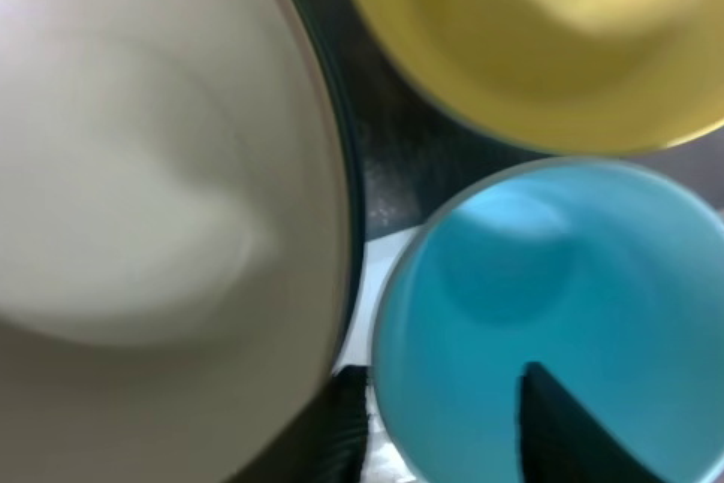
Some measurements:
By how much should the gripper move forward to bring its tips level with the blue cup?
67mm
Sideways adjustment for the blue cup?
48mm right
